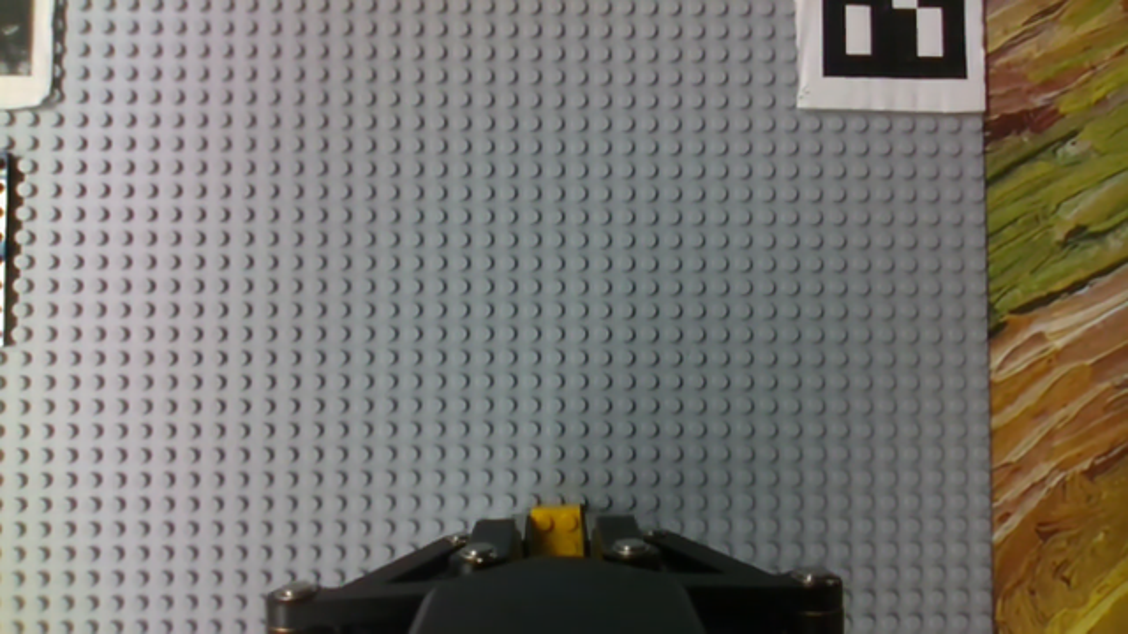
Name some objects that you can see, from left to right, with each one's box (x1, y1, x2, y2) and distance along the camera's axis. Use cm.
gray lego baseplate: [0, 0, 992, 632]; 26.7 cm
white framed card: [0, 0, 55, 109]; 26.6 cm
white framed card: [797, 0, 985, 113]; 27.5 cm

